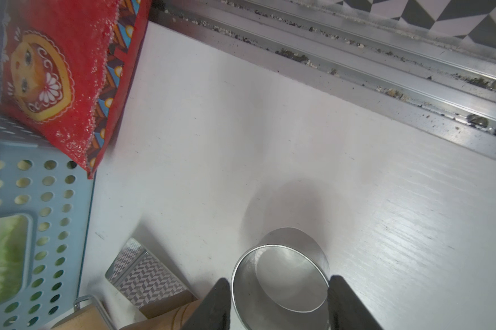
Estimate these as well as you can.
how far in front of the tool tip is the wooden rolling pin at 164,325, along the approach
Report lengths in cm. 2.7
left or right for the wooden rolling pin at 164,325 left
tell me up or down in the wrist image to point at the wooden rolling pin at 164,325 down
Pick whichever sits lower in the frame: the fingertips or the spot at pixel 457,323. the spot at pixel 457,323
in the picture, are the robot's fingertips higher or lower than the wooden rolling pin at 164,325 higher
